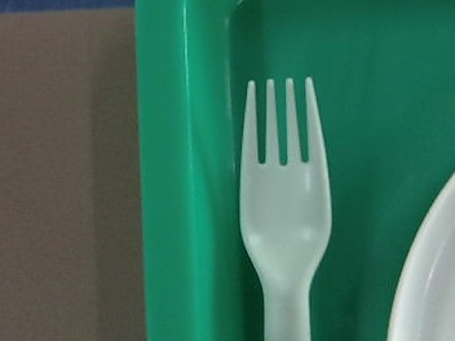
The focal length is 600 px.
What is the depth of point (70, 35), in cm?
19.6
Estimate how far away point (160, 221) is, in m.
0.16
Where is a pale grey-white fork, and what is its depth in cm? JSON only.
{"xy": [285, 198], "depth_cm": 17.0}
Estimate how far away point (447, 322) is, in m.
0.18
